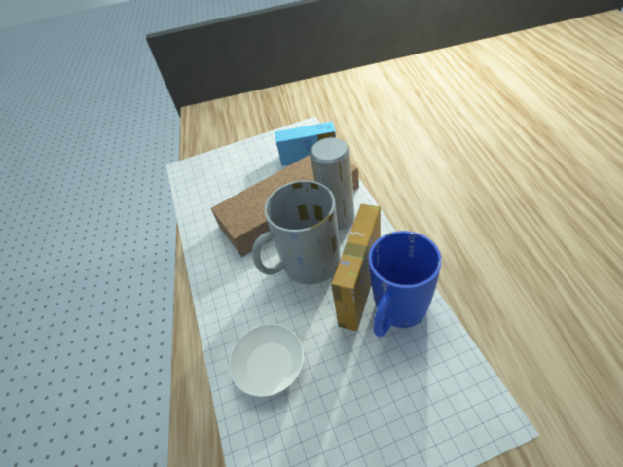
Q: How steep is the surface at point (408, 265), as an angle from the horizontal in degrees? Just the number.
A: 85
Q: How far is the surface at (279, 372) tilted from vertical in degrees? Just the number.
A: 90
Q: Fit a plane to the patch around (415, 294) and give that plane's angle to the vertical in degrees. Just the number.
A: 1
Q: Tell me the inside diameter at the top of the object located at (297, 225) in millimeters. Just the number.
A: 82
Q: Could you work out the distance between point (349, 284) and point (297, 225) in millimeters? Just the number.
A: 173
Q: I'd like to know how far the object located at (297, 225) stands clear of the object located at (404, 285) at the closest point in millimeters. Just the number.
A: 60
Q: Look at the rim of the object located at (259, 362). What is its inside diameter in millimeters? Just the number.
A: 85
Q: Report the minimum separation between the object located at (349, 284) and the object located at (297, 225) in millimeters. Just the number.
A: 24
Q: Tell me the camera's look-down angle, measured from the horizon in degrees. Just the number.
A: 49
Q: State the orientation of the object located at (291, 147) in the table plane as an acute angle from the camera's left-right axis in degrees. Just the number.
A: 7
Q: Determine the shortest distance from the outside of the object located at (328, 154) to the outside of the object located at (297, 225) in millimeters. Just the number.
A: 18
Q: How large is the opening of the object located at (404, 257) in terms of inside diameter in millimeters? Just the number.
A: 71
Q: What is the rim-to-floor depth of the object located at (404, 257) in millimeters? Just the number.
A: 98
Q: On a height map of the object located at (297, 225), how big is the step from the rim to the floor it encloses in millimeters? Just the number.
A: 107
